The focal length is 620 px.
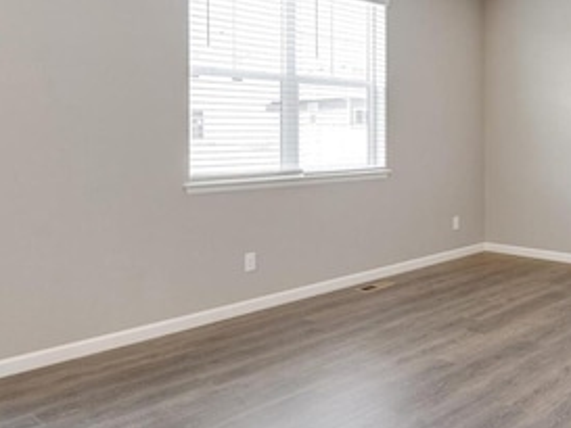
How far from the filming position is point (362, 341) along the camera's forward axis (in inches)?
142

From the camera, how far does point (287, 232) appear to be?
14.7ft

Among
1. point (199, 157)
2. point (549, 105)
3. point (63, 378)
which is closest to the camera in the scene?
point (63, 378)

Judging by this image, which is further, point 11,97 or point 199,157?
point 199,157

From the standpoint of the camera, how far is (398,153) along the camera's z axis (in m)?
5.10

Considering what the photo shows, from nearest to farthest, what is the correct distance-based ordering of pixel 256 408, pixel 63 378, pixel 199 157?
1. pixel 256 408
2. pixel 63 378
3. pixel 199 157

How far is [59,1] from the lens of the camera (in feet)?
11.3

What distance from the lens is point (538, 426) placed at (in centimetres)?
241

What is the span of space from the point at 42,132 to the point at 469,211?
3.77 m

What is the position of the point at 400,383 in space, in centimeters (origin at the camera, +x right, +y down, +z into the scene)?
(56, 80, 298)

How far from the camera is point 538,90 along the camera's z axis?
17.3ft

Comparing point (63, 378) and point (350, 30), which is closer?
point (63, 378)

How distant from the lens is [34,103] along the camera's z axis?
11.3 feet

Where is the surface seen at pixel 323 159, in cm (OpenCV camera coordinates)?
(30, -41, 464)

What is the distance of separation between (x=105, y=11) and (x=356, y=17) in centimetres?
192

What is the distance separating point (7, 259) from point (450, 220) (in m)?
3.56

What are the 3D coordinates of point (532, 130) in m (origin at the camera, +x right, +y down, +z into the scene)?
(2.29, -0.77, 5.37)

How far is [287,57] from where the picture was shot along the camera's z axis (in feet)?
14.2

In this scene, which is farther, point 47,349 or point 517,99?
point 517,99

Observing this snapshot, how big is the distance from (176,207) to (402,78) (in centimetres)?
220

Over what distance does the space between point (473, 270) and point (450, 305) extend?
3.64 feet

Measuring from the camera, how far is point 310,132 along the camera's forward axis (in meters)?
4.54

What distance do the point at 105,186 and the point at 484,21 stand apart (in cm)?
384
